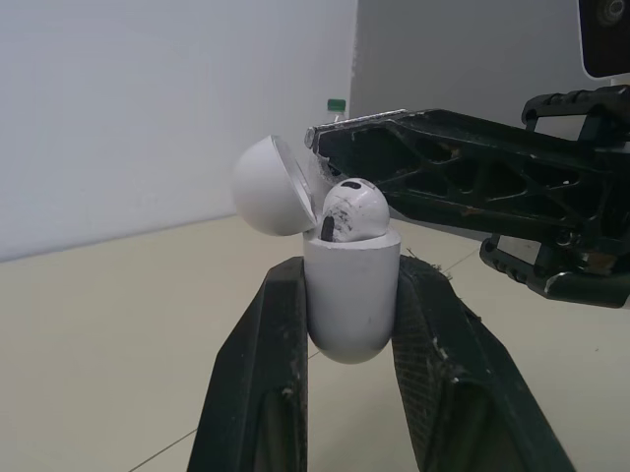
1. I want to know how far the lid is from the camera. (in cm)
~7.6 centimeters.
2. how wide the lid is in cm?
~1.6 centimeters.
